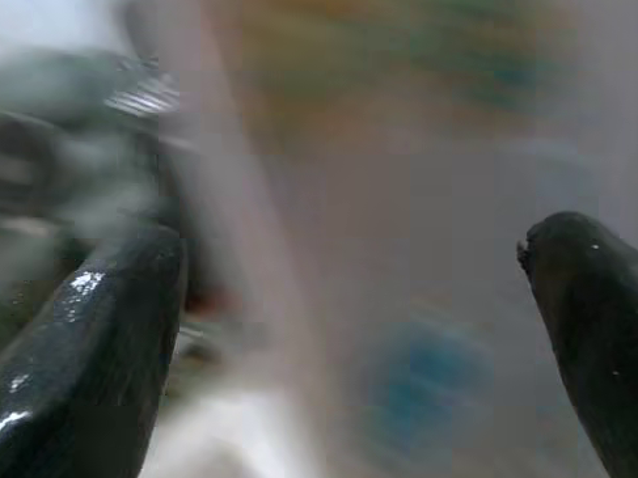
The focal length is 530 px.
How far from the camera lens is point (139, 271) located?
72mm

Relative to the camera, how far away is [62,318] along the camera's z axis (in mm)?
65

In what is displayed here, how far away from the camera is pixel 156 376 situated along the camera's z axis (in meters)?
0.081

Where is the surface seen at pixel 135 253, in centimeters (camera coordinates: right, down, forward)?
(-2.6, 0.2, 7.4)

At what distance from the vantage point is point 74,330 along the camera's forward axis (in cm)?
6.5

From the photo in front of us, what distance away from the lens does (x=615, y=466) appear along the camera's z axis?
7.2 centimetres

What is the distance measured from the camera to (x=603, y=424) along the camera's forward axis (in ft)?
0.243

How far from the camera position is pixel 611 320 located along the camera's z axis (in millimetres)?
74

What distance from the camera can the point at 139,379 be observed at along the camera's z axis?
0.076 m

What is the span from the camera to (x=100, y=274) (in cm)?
7.0

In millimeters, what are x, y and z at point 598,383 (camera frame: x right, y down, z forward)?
(40, 21, 75)

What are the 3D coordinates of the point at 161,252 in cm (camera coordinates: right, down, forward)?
(-2.5, 0.2, 8.3)
